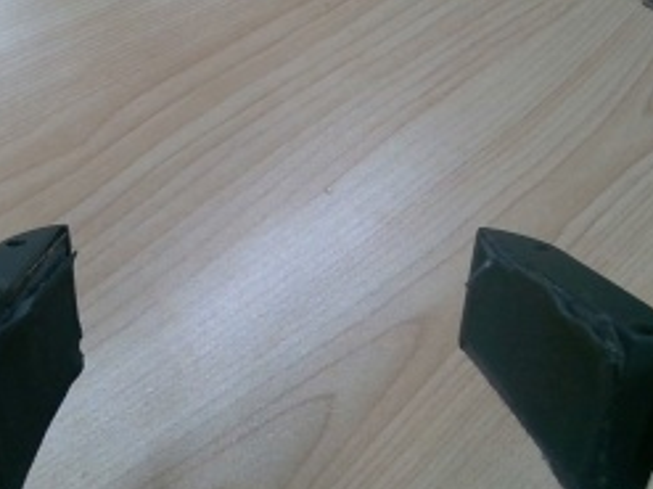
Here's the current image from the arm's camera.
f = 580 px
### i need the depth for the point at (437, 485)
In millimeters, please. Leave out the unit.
159

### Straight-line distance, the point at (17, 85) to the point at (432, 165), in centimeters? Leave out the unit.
15.7

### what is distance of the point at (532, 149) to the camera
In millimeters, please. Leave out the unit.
230

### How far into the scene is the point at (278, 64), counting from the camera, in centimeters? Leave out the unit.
23.2

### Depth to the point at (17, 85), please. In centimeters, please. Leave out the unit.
20.3

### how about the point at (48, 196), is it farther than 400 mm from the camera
No.

